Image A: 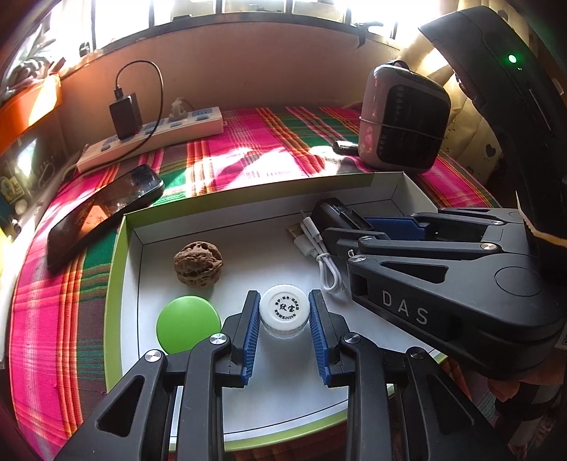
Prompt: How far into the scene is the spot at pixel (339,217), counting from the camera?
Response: 151 millimeters

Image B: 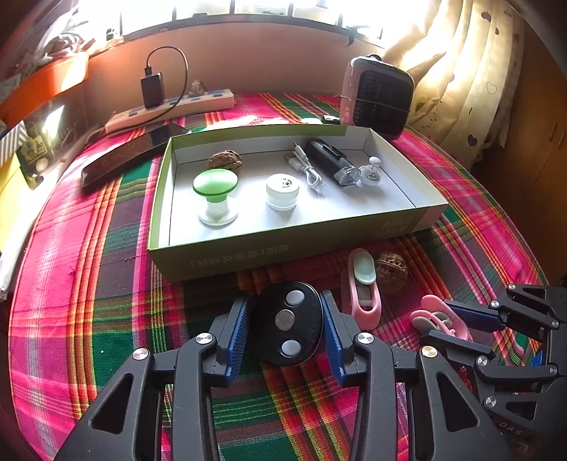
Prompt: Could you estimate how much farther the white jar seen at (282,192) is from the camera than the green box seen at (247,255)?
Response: 37 millimeters

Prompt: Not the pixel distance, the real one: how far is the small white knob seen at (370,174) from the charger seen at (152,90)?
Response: 387 millimeters

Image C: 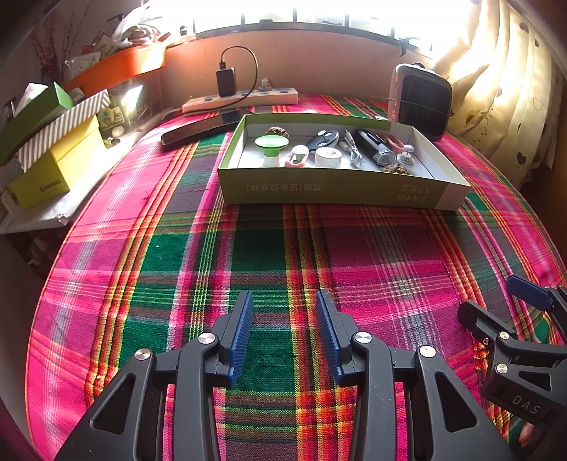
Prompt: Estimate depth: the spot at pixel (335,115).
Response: 247 millimeters

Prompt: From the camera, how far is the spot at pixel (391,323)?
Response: 115 millimeters

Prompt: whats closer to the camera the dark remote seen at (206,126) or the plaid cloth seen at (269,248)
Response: The plaid cloth

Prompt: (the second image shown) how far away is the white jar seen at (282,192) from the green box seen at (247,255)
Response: 62 millimeters

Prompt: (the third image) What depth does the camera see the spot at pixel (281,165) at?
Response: 216 millimeters

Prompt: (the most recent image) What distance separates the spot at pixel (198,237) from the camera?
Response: 162 millimeters

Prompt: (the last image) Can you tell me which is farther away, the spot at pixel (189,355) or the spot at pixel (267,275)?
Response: The spot at pixel (267,275)

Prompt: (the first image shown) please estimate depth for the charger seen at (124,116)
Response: 218 millimeters

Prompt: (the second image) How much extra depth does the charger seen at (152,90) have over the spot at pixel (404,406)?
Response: 180 millimeters

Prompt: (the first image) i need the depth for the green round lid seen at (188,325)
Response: 89 millimeters

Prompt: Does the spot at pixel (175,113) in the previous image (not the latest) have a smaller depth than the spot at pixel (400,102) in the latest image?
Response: No

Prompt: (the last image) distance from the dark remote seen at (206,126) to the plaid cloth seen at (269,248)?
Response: 256 millimeters

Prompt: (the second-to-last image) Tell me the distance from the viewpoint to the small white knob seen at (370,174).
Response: 202 millimeters

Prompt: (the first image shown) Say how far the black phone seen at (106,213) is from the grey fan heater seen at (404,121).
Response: 322 millimeters

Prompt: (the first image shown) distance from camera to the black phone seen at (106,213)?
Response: 160 millimeters

